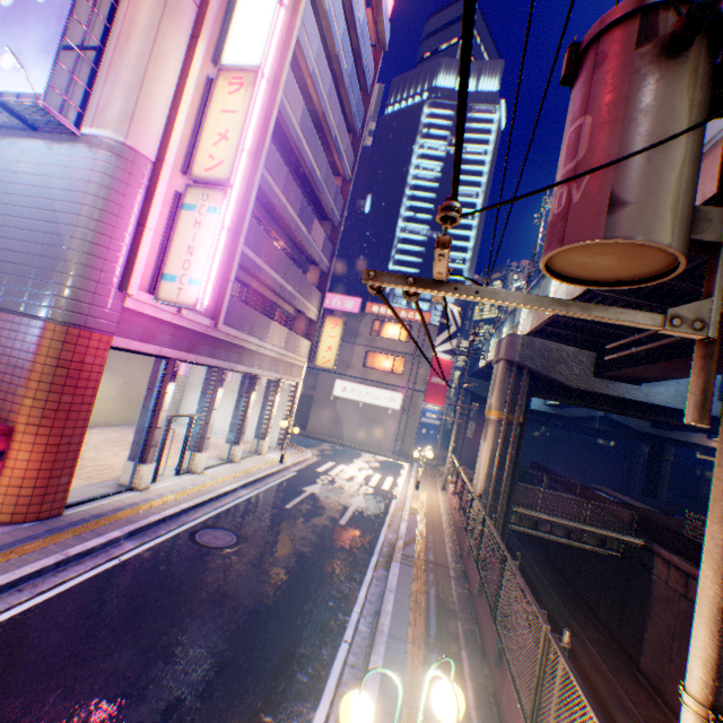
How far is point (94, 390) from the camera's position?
891cm

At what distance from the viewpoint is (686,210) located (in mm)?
2078

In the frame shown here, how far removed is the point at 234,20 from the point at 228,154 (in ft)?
13.8

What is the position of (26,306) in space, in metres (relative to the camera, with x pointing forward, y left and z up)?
(8.33, 7.72, 1.26)

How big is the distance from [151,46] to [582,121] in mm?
11179

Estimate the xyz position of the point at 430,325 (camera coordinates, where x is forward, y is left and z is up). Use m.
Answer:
(32.00, -6.15, 3.15)

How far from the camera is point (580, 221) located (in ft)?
7.22

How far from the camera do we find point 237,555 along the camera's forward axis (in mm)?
9117

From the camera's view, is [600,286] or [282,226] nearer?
[600,286]

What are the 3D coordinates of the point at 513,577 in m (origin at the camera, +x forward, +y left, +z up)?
(6.27, -2.64, -3.75)

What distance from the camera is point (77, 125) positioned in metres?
8.65

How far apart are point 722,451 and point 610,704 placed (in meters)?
21.0

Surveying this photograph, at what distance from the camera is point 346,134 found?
21609 millimetres

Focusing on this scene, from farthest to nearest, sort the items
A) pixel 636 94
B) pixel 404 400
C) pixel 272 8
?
pixel 404 400, pixel 272 8, pixel 636 94

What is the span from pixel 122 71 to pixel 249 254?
621 cm

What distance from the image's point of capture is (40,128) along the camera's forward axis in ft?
29.1

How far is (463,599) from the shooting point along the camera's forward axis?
8930 millimetres

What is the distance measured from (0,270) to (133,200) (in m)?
3.48

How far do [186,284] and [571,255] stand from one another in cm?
951

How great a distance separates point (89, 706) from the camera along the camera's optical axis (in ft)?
15.2

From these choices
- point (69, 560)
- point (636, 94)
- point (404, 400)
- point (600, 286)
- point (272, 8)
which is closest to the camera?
point (636, 94)

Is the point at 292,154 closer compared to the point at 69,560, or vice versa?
the point at 69,560

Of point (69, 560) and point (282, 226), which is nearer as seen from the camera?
point (69, 560)
